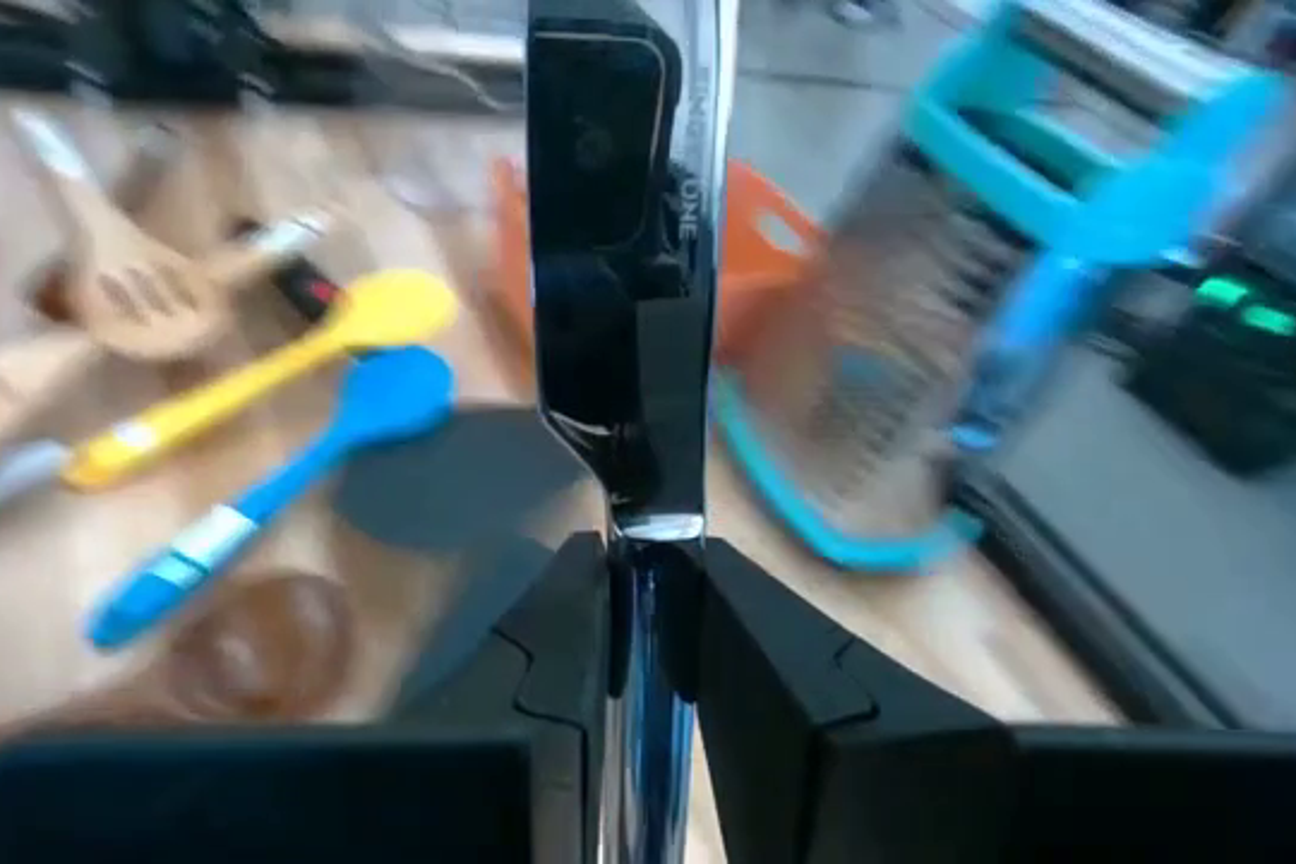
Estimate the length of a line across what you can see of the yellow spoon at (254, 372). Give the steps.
Real size ~ 19.6 cm
Opposite edges: (72, 457), (444, 285)
Apparent size = sqrt((444 - 72)**2 + (457 - 285)**2) = 410 px
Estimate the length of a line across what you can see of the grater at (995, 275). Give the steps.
Real size ~ 11.2 cm
Opposite edges: (865, 179), (1071, 332)
Apparent size = sqrt((1071 - 865)**2 + (332 - 179)**2) = 257 px
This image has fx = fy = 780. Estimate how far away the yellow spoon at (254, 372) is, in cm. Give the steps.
Depth = focal length * real size / apparent size = 780 * 19.6 / 410 = 37.3 cm
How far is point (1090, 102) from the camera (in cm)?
31.2
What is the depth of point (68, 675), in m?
0.278
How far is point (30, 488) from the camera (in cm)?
32.3
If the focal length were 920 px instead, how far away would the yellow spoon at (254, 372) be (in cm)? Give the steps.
Depth = focal length * real size / apparent size = 920 * 19.6 / 410 = 44.0 cm
